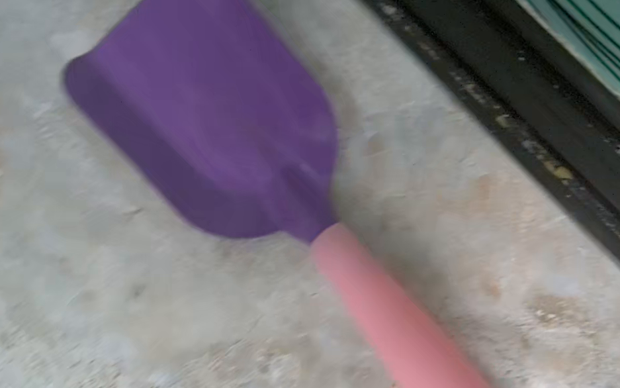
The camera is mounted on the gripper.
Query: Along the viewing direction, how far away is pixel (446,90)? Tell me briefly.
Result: 182 mm.
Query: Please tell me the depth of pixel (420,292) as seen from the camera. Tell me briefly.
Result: The camera is 167 mm from pixel (420,292).
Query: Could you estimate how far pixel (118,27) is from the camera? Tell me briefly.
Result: It's roughly 189 mm from the lens.
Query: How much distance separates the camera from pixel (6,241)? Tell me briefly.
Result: That's 202 mm.
